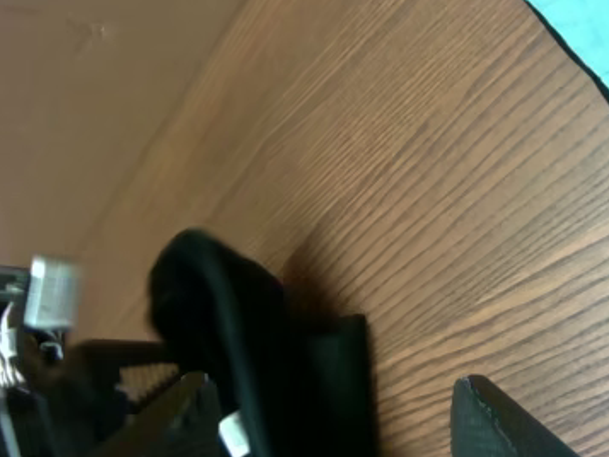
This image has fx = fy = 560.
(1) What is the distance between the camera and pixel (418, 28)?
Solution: around 14.5 inches
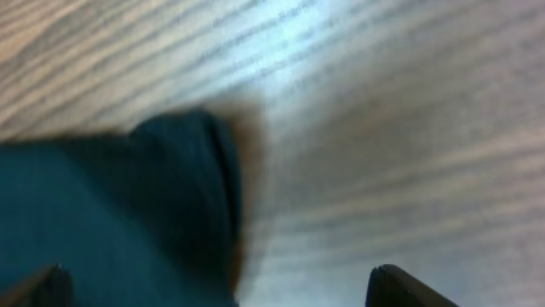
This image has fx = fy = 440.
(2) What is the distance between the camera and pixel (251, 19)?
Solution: around 7.2 inches
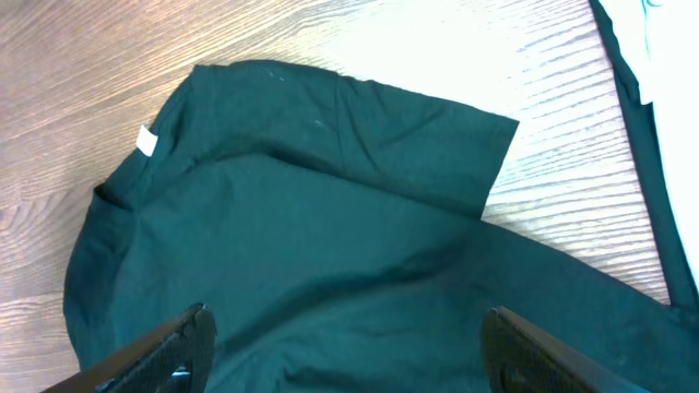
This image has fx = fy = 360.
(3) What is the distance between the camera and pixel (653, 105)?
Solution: around 10.4 inches
